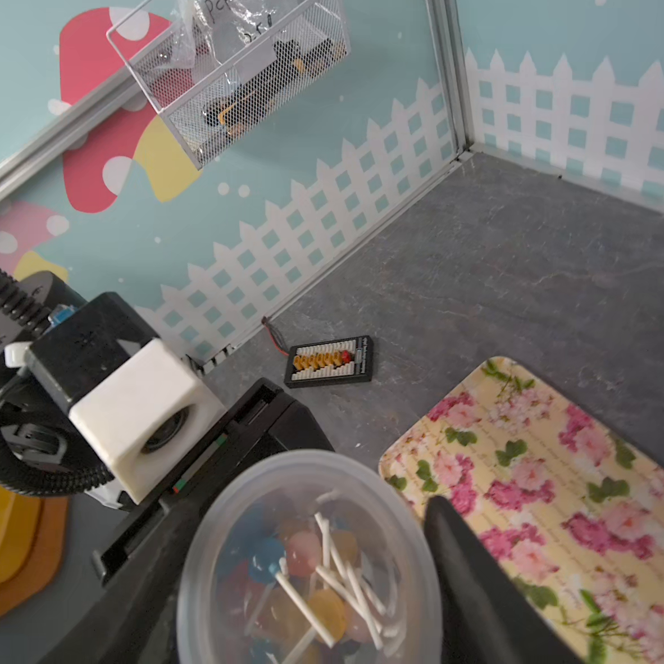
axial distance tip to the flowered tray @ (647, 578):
13.6 cm
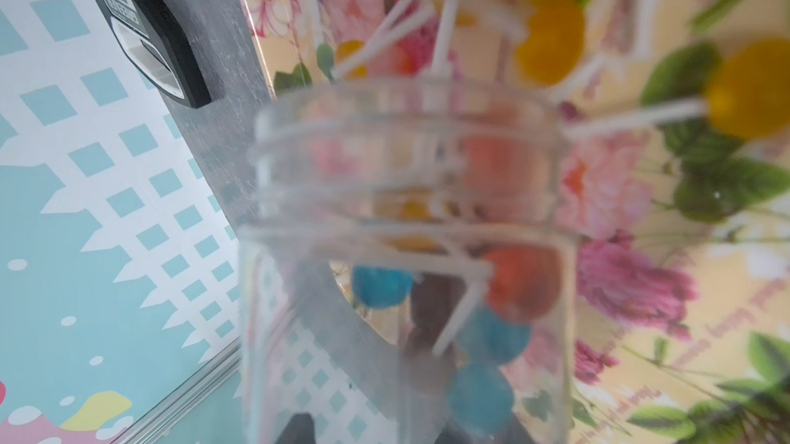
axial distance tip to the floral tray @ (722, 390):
0.9 cm
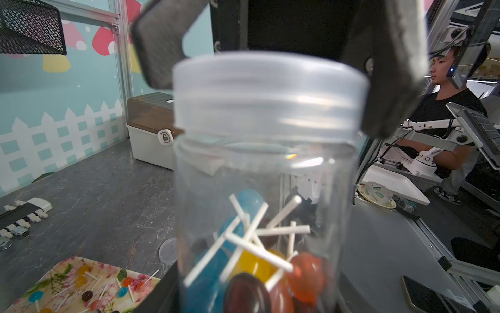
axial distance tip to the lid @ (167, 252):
19.7 cm
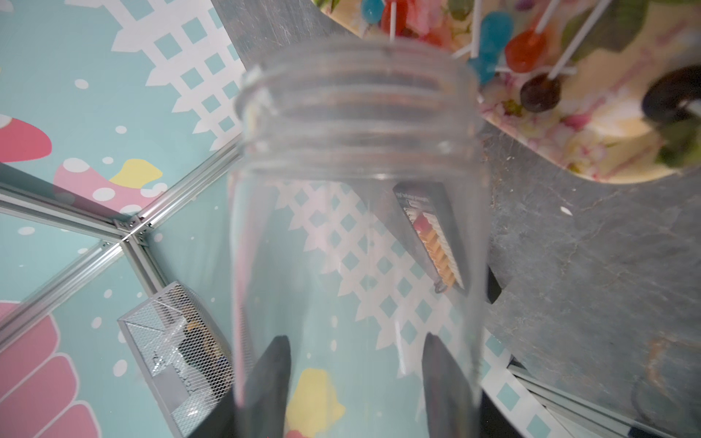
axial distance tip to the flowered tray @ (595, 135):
4.2 cm
